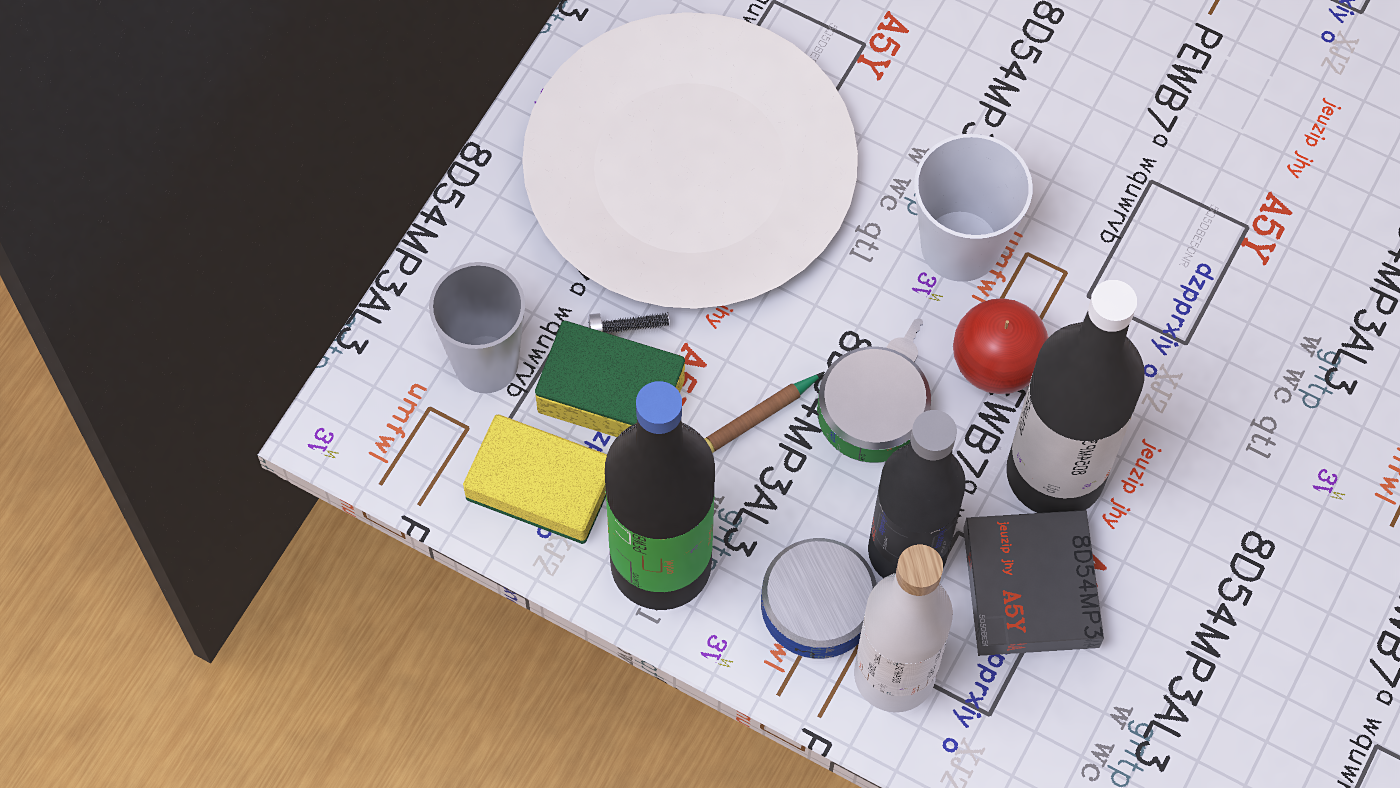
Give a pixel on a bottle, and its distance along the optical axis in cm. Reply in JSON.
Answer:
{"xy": [1078, 406], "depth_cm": 189.6}

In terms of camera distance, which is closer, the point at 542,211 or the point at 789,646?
the point at 789,646

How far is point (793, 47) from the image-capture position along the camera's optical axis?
7.254 ft

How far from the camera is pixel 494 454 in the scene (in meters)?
2.06

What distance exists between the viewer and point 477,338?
212.4 cm

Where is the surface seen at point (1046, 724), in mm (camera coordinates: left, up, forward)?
(-253, -242, 2009)

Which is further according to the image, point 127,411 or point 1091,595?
point 127,411

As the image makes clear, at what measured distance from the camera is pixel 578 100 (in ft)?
7.21

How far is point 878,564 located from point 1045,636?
5.27 inches

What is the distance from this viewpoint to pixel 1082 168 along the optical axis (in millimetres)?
2193

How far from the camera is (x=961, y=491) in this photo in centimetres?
192.6

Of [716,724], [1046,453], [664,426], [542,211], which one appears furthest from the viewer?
[716,724]

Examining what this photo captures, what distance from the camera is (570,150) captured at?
7.165ft

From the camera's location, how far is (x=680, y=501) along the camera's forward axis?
6.110 ft

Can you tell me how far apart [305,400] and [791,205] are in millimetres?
410

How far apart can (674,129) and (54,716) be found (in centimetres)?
101.2

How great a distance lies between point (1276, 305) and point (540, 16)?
951 millimetres

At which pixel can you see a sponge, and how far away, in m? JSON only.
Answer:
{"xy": [601, 378], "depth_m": 2.072}

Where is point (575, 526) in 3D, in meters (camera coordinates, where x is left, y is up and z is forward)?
(0.092, -0.098, 2.035)
